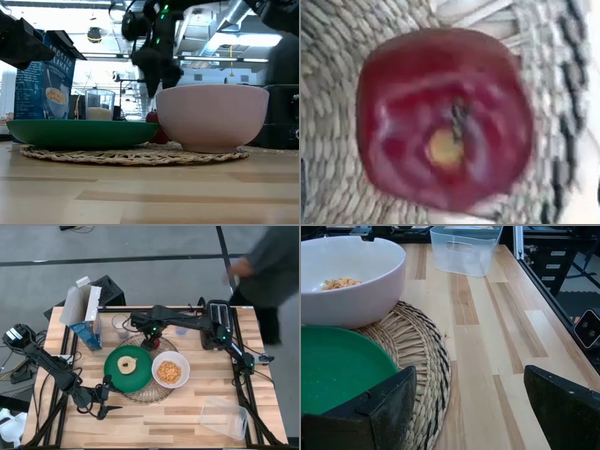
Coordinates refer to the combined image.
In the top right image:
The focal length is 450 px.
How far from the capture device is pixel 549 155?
0.219 m

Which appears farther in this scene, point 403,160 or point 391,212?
point 391,212

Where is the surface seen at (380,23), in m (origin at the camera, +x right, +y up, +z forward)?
(-0.031, 0.039, 0.194)

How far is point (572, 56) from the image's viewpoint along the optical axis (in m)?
0.208

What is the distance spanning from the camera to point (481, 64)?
126 mm

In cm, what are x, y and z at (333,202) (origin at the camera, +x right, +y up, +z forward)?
(-5.6, -4.3, 21.3)

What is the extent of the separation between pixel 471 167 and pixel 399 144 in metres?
0.022

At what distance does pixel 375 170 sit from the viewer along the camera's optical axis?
0.442 ft

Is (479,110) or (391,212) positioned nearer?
(479,110)

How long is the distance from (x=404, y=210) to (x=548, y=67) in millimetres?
96

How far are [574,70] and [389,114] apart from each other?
112 millimetres

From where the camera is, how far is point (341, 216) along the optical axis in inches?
8.45

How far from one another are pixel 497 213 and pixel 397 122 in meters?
0.115

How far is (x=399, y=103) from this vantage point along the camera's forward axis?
0.128 metres

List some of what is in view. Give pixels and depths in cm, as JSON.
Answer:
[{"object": "small red apple", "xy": [447, 118], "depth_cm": 12.6}]

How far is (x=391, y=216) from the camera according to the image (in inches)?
8.62

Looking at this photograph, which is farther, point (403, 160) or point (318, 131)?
point (318, 131)

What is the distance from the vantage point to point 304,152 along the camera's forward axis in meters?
0.205
